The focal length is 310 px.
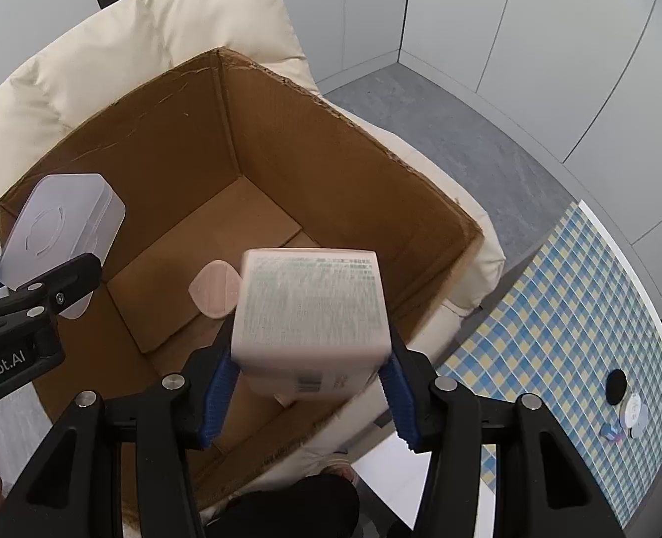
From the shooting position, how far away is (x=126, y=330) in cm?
31.9

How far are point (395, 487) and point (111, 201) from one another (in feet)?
1.14

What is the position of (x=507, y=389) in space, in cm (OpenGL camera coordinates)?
(20.5, -14.2, -29.3)

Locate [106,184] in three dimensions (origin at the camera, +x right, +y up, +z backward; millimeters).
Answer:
(-118, 43, -125)

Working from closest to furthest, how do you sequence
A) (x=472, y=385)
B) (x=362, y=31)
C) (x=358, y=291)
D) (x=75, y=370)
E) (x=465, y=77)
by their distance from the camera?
(x=358, y=291)
(x=75, y=370)
(x=472, y=385)
(x=362, y=31)
(x=465, y=77)

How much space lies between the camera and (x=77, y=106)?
9.20 inches

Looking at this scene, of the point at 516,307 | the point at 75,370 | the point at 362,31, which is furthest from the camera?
the point at 362,31

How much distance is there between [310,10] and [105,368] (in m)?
1.06

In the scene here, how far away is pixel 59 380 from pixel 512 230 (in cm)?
110.1

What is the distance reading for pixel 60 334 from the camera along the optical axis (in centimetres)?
17.1

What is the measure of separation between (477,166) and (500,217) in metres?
0.21

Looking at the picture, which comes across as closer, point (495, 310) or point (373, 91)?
point (495, 310)

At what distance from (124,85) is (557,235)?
2.058 ft

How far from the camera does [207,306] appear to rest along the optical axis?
1.081 feet

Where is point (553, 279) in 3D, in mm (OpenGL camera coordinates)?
(308, -21, -343)

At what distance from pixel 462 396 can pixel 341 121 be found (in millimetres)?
192

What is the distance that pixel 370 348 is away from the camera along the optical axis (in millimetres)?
91

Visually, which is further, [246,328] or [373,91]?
[373,91]

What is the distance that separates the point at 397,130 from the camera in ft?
3.39

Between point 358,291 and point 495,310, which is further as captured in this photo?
point 495,310

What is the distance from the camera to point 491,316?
0.33m

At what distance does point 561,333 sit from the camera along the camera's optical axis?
0.32 meters

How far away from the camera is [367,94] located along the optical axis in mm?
1111
